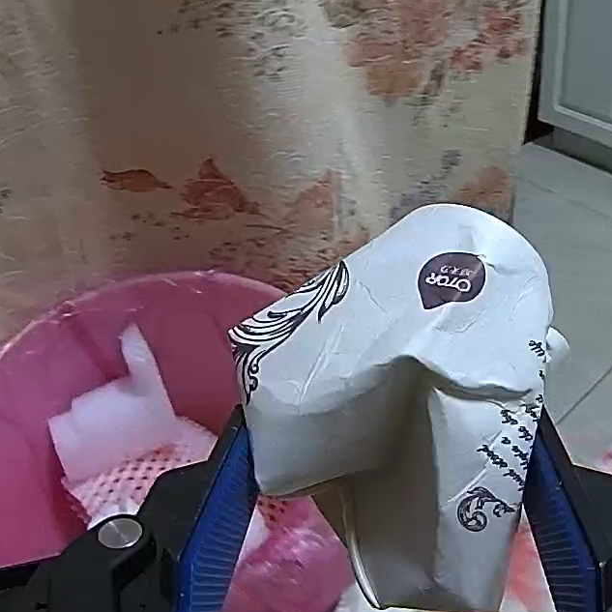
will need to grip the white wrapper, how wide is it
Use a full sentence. The real width of the white wrapper is roughly 2.3 in.
